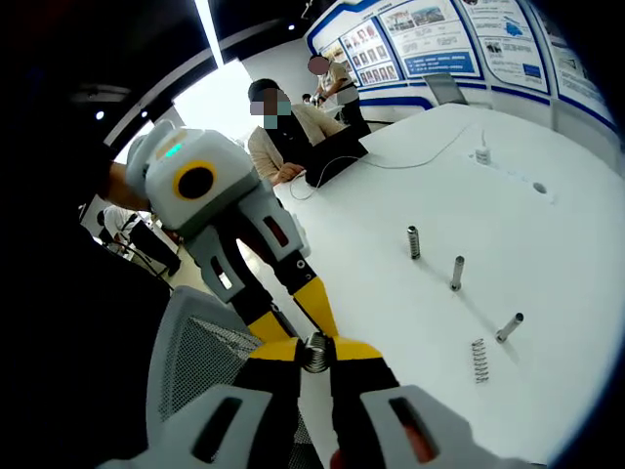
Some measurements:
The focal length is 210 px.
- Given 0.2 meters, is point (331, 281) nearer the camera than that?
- No
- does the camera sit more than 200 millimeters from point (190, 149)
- No
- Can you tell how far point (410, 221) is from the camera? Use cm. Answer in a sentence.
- The camera sees point (410, 221) at a depth of 33.7 centimeters.
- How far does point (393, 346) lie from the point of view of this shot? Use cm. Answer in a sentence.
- Point (393, 346) lies at roughly 21.0 centimeters from the camera.
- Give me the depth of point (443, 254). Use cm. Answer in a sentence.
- The depth of point (443, 254) is 26.2 centimeters.
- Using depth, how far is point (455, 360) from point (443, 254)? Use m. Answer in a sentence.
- The actual distance between point (455, 360) and point (443, 254) is close to 0.155 meters.
